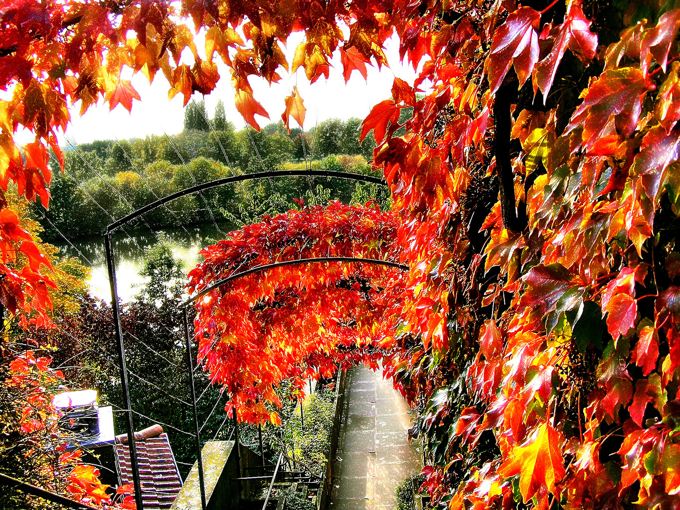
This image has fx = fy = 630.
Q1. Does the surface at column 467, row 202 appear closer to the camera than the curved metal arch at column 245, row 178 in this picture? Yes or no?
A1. Yes

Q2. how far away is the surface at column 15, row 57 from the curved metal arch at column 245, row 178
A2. Approximately 1.33 metres

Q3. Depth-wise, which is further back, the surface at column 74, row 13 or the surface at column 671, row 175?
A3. The surface at column 74, row 13

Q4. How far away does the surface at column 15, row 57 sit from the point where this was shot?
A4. Approximately 2.52 metres

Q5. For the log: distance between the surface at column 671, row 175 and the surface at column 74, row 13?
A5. Approximately 2.31 metres

